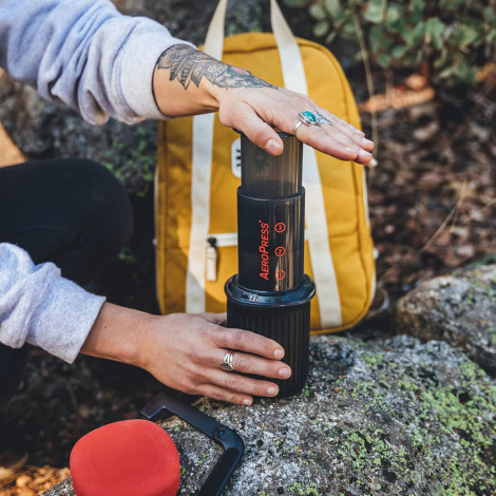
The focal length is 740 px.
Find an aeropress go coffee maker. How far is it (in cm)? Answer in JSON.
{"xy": [273, 256], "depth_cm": 73.3}
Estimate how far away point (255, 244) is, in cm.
73.3
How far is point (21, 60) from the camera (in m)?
0.931
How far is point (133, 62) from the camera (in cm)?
86.9
